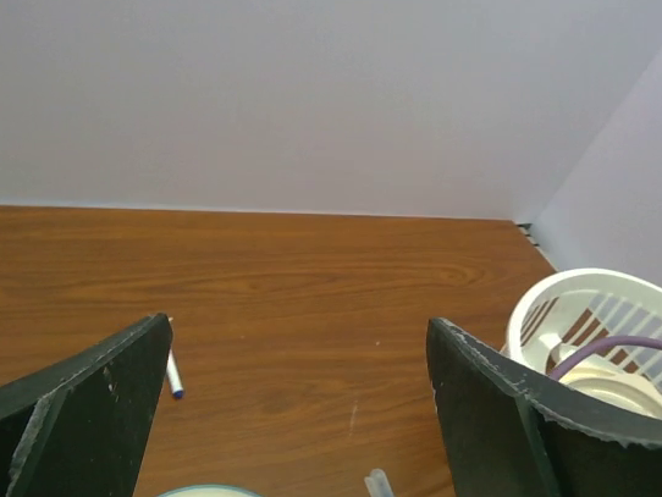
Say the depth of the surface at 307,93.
657mm
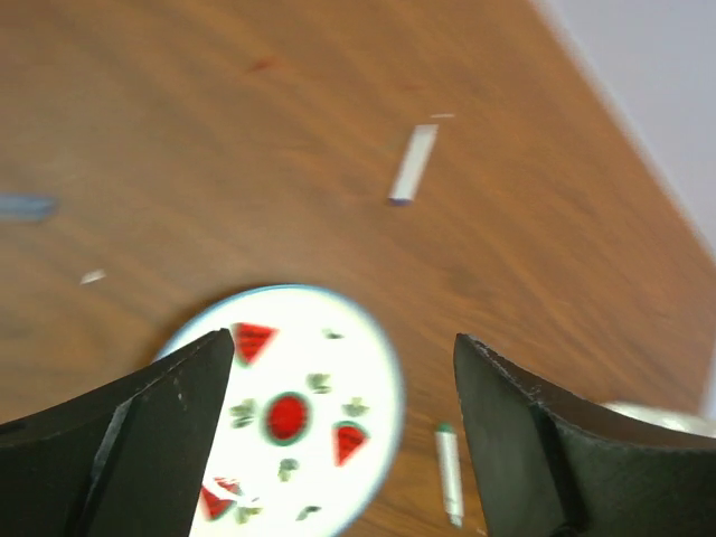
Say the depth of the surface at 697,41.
460mm
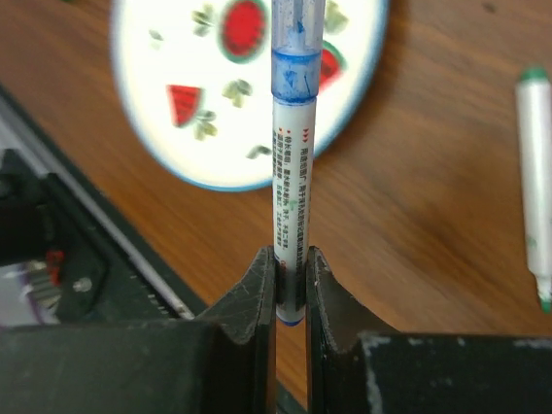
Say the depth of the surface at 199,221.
295mm
